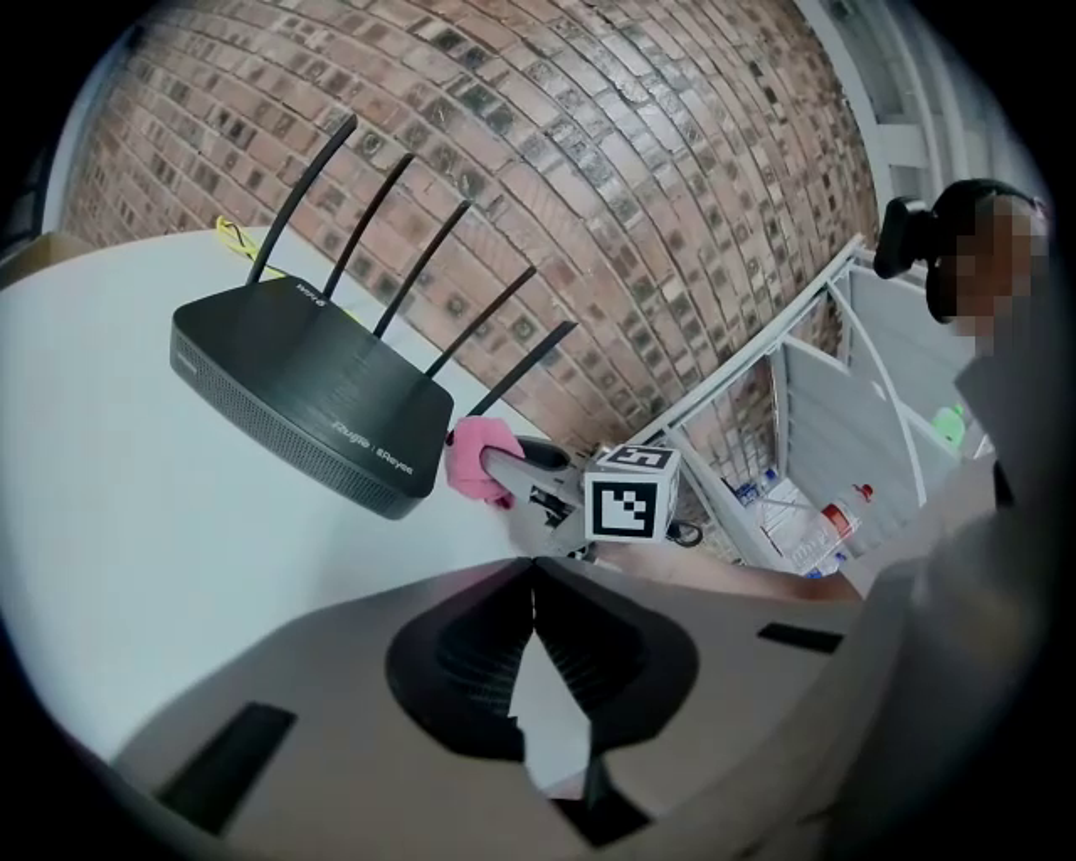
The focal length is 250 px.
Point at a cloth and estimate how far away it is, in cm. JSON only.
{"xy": [473, 461], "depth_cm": 27.7}
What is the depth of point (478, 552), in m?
0.248
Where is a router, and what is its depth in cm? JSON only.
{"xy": [310, 396], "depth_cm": 15.2}
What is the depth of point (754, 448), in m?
0.881
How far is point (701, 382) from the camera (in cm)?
59.9
